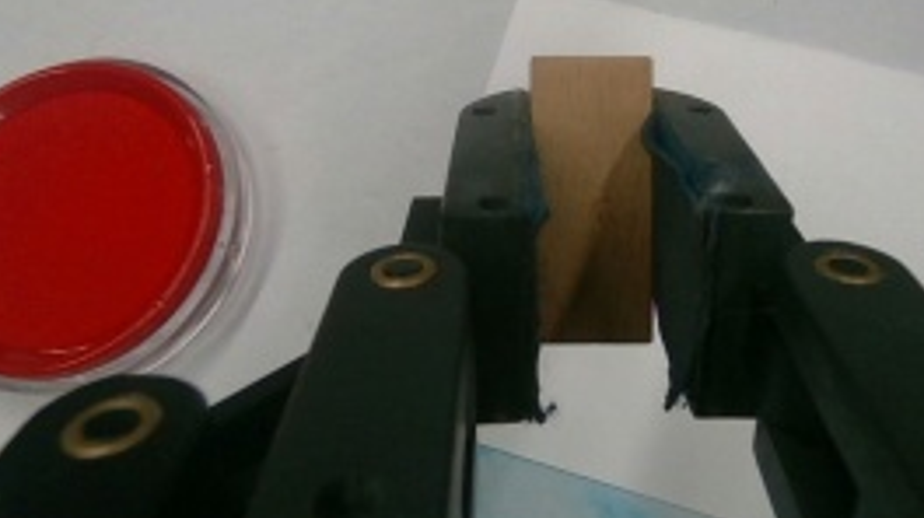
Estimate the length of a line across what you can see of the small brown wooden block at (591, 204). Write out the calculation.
Real span: about 3.9 cm
Endpoints: (591, 57), (591, 341)
Span in pixels = 341 - 57 = 284 px
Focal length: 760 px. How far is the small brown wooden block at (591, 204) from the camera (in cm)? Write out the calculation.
Depth = focal length * real span / span in pixels = 760 * 3.9 / 284 = 10.4 cm
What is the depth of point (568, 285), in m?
0.104
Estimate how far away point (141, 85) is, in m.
0.182
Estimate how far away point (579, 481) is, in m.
0.162
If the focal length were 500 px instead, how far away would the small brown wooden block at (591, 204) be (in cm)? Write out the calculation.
Depth = focal length * real span / span in pixels = 500 * 3.9 / 284 = 6.9 cm
